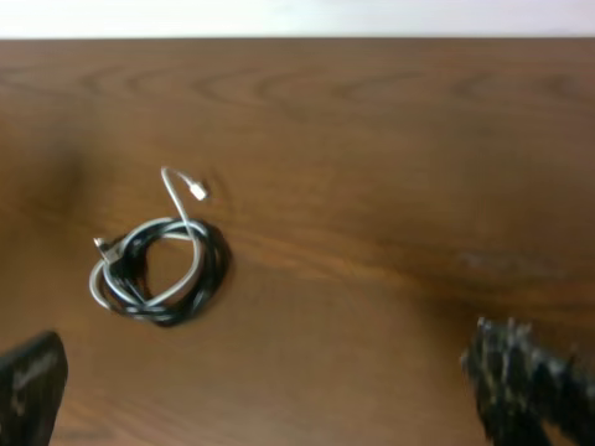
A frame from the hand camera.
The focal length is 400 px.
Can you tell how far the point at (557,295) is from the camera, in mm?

Roughly 352 mm.

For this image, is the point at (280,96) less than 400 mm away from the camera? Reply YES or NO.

NO

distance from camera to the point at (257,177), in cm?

Roughly 45.6 cm from the viewpoint.

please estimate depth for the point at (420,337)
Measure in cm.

Close to 34.8 cm.

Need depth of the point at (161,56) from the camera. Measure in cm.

59.7 cm.

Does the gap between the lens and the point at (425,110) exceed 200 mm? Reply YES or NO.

YES

